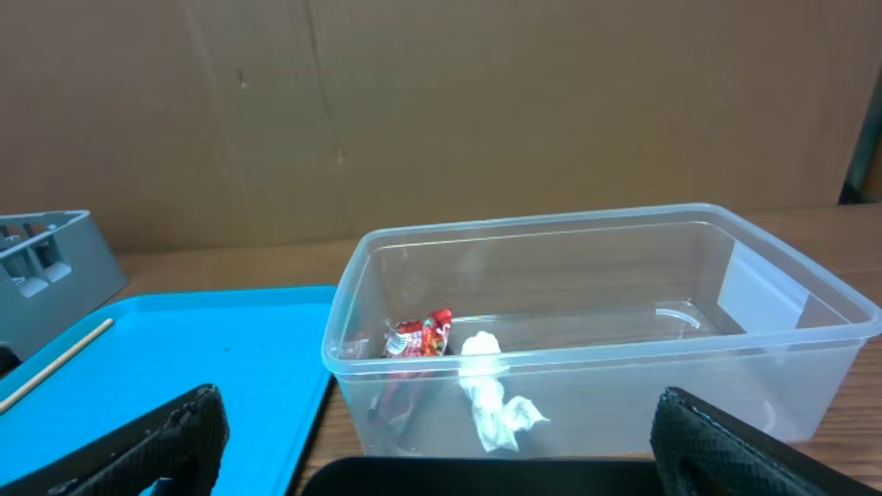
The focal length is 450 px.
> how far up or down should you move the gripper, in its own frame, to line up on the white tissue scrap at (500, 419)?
down: 0.144 meters
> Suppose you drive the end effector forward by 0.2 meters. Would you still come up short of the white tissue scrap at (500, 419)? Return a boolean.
false
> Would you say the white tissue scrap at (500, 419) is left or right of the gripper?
right
